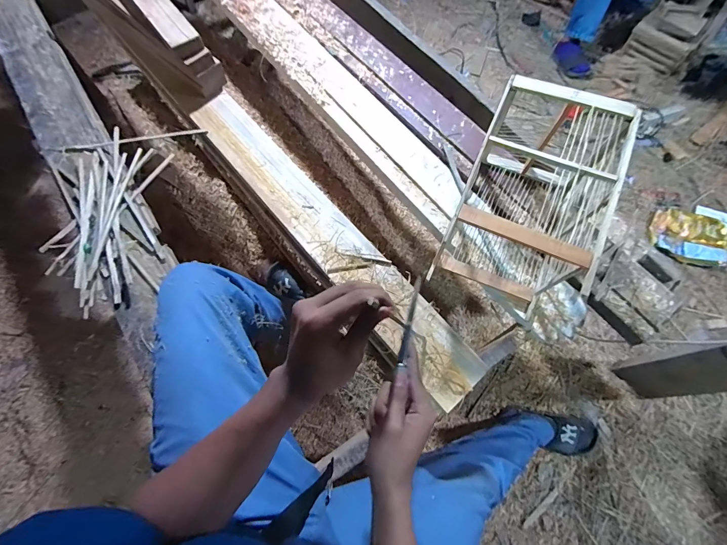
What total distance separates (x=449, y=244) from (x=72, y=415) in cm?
125.6

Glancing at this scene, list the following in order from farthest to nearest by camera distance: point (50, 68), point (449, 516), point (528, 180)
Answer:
point (50, 68) → point (528, 180) → point (449, 516)

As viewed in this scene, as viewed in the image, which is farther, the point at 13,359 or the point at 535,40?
the point at 535,40

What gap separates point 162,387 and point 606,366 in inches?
52.02

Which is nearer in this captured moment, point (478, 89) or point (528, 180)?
point (528, 180)

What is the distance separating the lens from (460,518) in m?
0.578

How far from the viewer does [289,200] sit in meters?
0.752

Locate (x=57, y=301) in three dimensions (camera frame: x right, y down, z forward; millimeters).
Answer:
(-1063, 99, 1180)

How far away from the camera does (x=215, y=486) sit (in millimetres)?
330

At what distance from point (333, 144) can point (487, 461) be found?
119.8cm

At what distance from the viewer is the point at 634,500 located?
1.029m

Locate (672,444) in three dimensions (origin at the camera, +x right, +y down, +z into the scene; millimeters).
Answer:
(1002, 558, 1103)

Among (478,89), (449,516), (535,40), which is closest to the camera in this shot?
(449,516)

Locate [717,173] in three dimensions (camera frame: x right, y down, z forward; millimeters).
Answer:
(1557, -435, 1494)

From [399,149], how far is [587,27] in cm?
154.5

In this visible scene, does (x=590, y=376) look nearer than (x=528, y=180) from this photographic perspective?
No

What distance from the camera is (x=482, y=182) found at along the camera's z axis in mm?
789

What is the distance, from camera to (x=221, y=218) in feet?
3.740

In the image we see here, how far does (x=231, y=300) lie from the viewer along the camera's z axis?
0.620 meters

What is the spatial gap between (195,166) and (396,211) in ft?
2.542

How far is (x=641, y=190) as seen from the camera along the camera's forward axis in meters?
1.464

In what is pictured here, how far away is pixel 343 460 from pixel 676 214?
1686mm

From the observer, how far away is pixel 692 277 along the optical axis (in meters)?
1.369
